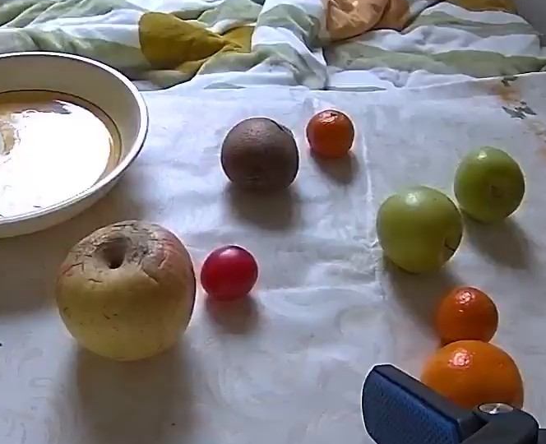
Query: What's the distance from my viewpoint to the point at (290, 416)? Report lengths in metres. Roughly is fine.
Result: 0.30
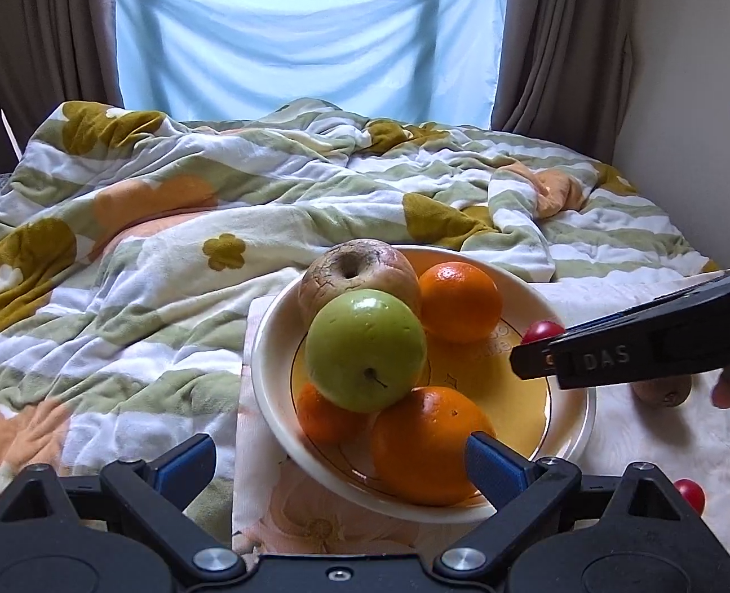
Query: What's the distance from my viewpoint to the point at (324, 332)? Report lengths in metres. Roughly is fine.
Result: 0.17
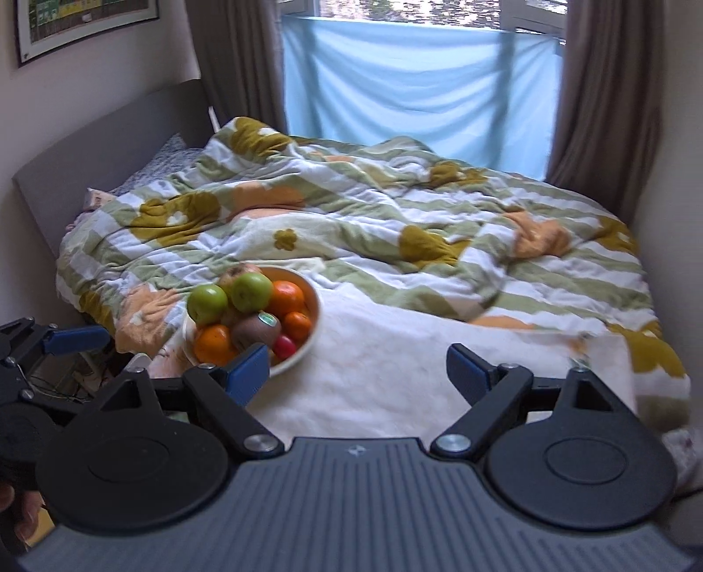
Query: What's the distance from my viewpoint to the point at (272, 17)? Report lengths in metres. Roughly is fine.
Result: 1.07
